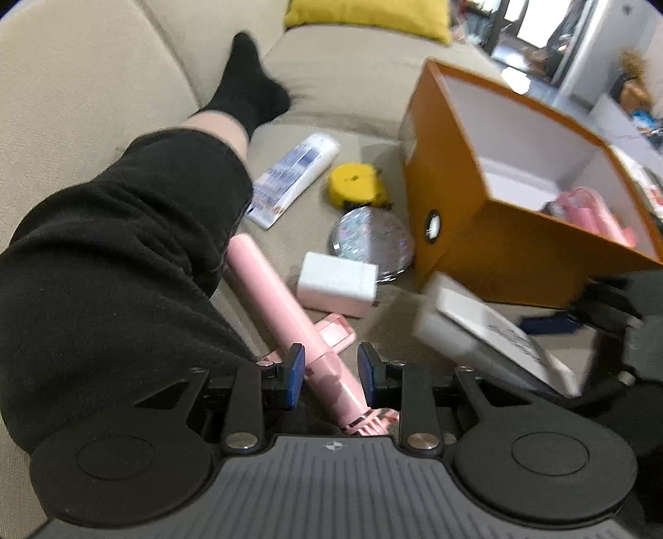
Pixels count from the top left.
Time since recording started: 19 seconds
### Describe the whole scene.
A person in dark trousers has a leg stretched out on a light-coloured sofa, with various small items scattered beside it. An open box stands on the right, and a black gripper reaches in from the bottom of the view. In the background there is a cushion and part of a bright room.

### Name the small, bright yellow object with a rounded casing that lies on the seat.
A tape measure

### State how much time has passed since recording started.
19 seconds have passed since recording started.

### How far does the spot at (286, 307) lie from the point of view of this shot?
197 millimeters, roughly.

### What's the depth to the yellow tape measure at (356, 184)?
Depth: 266 millimeters.

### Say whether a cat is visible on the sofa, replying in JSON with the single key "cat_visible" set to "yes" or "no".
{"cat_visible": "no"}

